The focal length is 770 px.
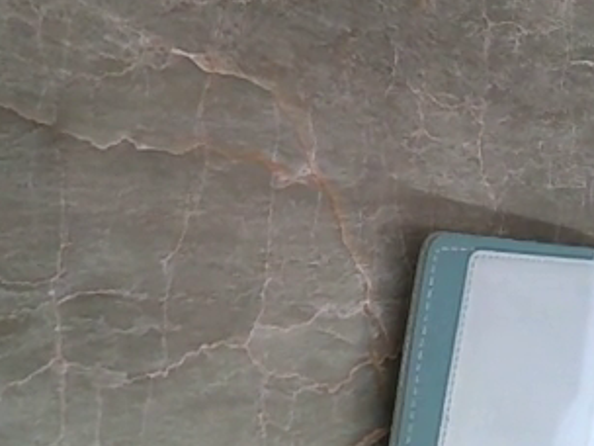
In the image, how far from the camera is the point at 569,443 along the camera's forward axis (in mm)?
203

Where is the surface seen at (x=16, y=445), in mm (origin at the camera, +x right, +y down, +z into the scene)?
(-58, 46, 164)

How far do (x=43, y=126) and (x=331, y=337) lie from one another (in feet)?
0.27

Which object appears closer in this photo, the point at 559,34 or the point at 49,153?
the point at 49,153

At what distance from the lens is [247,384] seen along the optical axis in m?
0.18

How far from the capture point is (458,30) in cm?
19.1

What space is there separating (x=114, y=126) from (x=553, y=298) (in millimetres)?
118

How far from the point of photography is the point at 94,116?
163 millimetres

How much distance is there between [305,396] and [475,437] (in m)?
0.04

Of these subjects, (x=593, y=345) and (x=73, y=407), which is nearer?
(x=73, y=407)

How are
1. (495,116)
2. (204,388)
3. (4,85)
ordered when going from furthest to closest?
(495,116) > (204,388) > (4,85)

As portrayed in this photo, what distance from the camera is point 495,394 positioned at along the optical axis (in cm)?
19.2

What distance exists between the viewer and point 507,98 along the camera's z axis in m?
0.20

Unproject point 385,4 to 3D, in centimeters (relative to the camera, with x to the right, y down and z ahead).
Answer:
(2.2, -5.3, 18.3)

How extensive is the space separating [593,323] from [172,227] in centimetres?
11.4

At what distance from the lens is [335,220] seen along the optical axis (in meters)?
0.18

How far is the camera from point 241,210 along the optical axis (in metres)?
0.18

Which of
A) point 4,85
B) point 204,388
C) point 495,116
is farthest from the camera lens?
point 495,116

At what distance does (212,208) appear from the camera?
17.3cm

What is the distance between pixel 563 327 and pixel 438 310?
40 mm

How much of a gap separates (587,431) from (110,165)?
0.468 ft

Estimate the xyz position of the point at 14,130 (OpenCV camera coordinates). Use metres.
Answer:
(-0.056, -0.019, 0.158)
